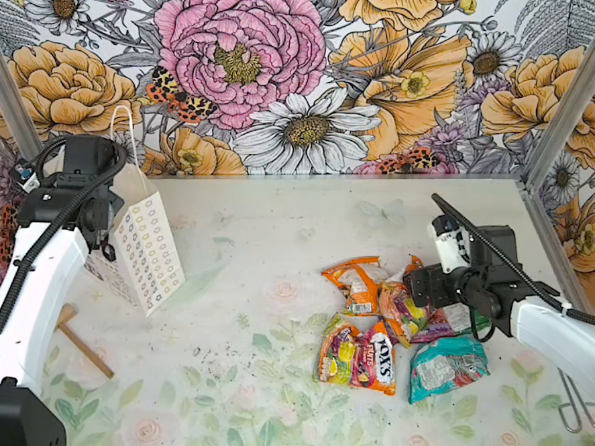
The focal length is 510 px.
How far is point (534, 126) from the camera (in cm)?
117.2
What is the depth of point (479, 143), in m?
1.208
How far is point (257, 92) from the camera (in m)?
1.090
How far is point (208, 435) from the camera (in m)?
0.854
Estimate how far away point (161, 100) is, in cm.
110.7
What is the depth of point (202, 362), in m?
0.936
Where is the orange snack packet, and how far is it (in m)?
(361, 280), 0.980 m
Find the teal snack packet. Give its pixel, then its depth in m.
(440, 365), 0.865 m
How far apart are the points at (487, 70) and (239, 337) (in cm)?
74.2
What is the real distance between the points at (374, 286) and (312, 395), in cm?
23.3
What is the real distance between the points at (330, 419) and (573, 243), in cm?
69.0
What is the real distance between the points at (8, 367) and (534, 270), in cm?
100.6
